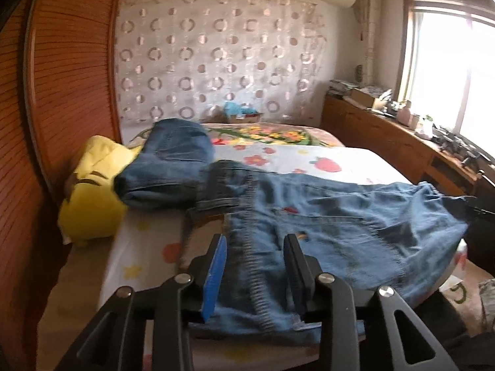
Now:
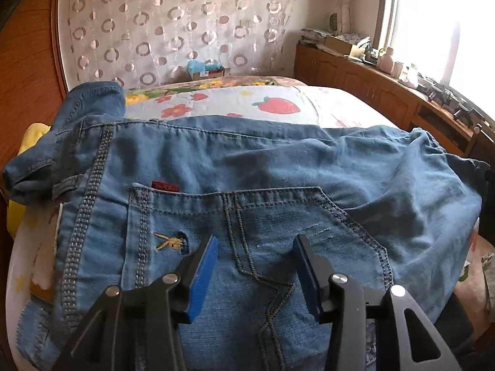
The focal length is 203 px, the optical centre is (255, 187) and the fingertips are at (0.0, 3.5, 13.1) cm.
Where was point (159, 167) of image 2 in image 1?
[284, 200]
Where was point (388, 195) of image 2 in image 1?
[398, 224]
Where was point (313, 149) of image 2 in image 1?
[358, 199]
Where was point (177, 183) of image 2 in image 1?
[296, 209]
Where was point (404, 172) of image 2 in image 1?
[408, 212]
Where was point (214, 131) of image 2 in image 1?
[306, 184]
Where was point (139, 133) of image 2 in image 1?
[271, 180]
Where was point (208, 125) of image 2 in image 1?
[302, 180]
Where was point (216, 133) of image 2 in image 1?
[308, 185]
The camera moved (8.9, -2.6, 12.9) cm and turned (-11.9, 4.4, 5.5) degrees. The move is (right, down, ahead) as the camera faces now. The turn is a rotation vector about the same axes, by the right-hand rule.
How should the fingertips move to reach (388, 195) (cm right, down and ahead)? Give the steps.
Same point in image 1: (398, 224)
Lens distortion: too large to triangulate
Estimated depth ~ 13.8 cm
Right of the camera ~ 10.7 cm
Down from the camera ~ 0.6 cm
Offset = (right, down, depth) - fingertips = (10.7, 0.6, 13.8) - (0.0, 3.5, 13.1) = (10.7, -2.9, 0.7) cm
Between the fingers? no
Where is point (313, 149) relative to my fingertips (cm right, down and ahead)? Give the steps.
Same point in image 1: (358, 199)
Lens distortion: too large to triangulate
Estimated depth ~ 17.7 cm
Right of the camera ~ 5.2 cm
Down from the camera ~ -3.5 cm
Offset = (right, down, depth) - fingertips = (5.2, -3.5, 17.7) - (0.0, 3.5, 13.1) = (5.2, -7.0, 4.6) cm
Between the fingers? no
